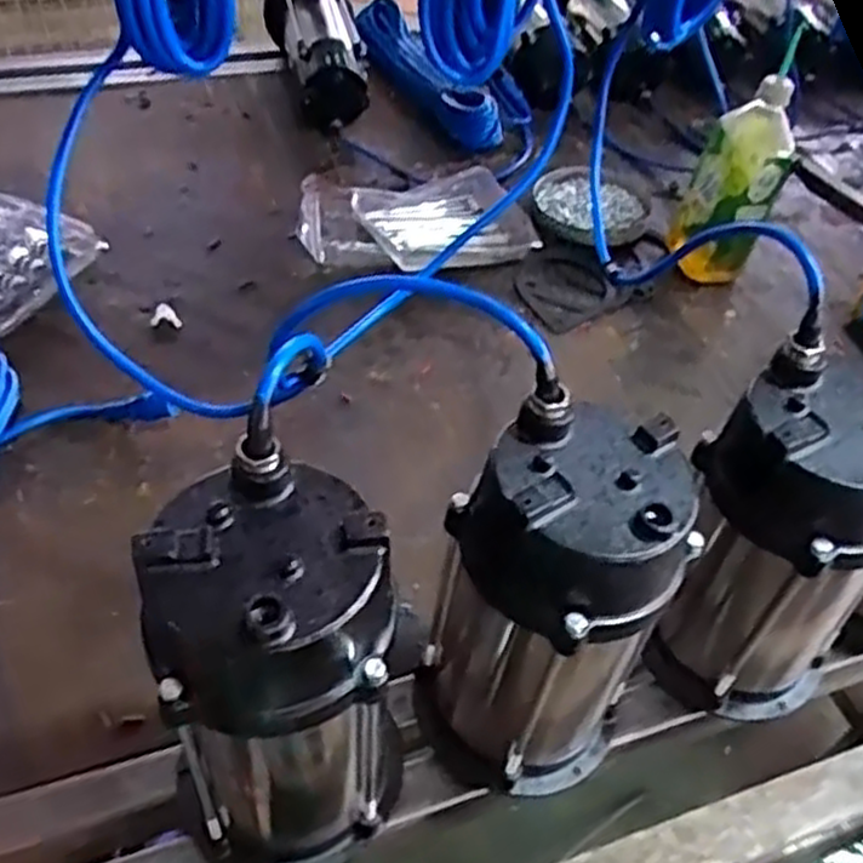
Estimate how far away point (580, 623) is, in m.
0.493
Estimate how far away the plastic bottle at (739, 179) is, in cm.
94.5
